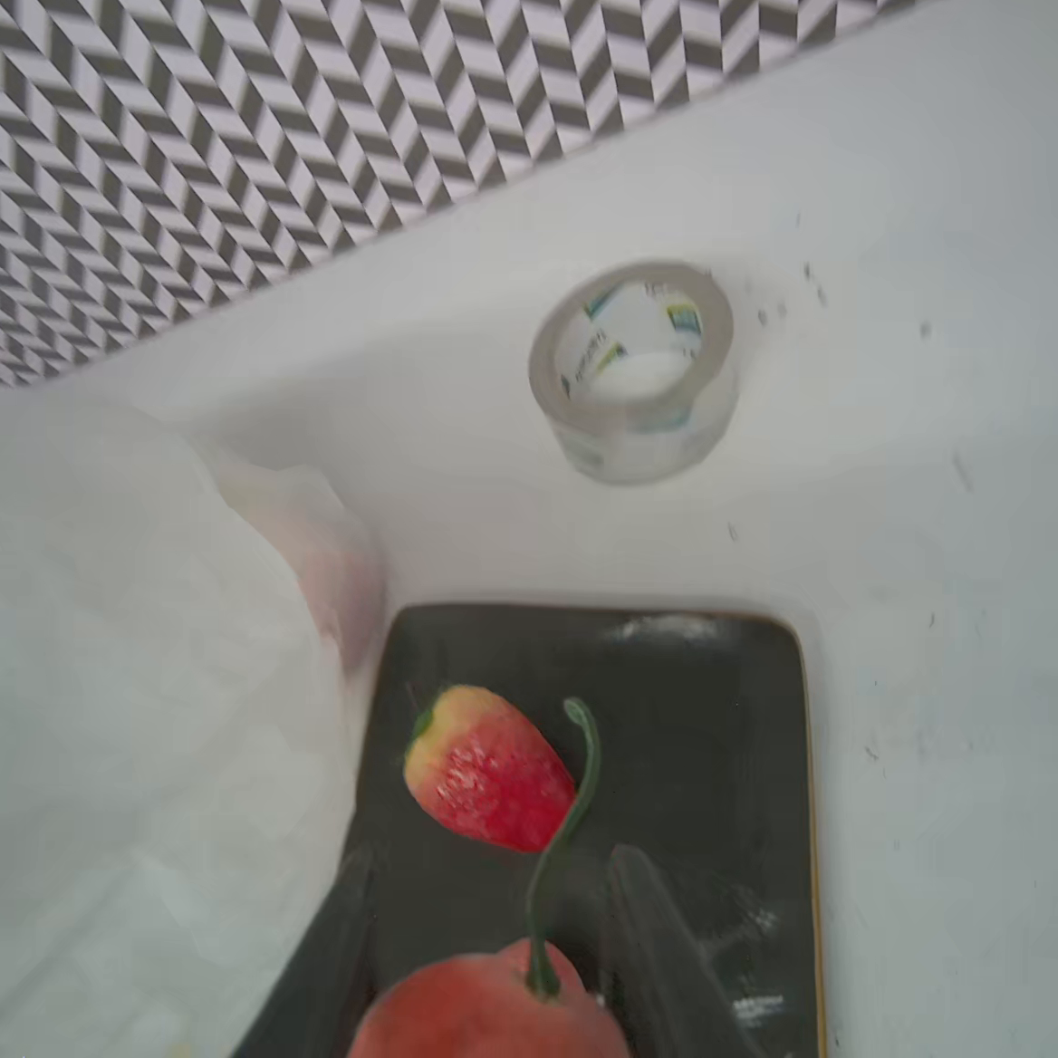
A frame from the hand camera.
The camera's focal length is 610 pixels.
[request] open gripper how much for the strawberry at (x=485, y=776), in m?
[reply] Approximately 0.069 metres.
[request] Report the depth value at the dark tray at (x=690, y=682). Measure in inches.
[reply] Approximately 10.0 inches.
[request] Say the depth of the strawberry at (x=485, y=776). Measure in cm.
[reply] Approximately 24.5 centimetres.
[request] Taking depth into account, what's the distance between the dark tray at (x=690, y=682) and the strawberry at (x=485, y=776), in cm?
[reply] Approximately 9.2 centimetres.
